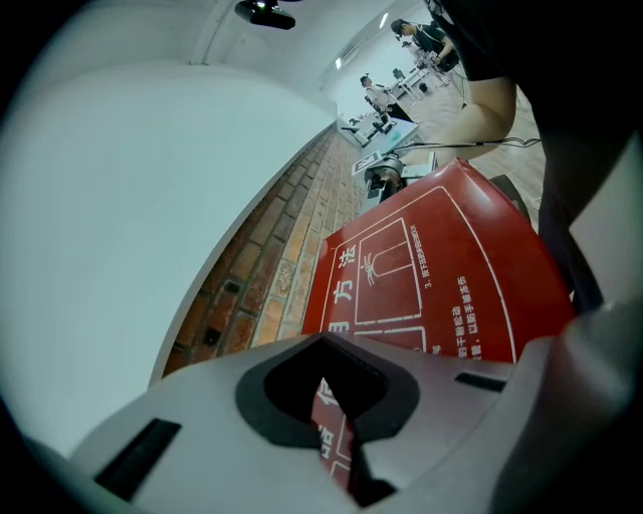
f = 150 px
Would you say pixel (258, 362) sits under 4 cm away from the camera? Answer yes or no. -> No
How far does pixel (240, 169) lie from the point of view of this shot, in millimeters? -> Approximately 320 mm
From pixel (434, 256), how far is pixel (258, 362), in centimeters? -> Approximately 13.2 cm
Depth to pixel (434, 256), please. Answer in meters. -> Approximately 0.098 m
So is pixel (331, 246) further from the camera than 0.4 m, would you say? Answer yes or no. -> No
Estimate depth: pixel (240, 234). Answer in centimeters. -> Approximately 40.5 cm
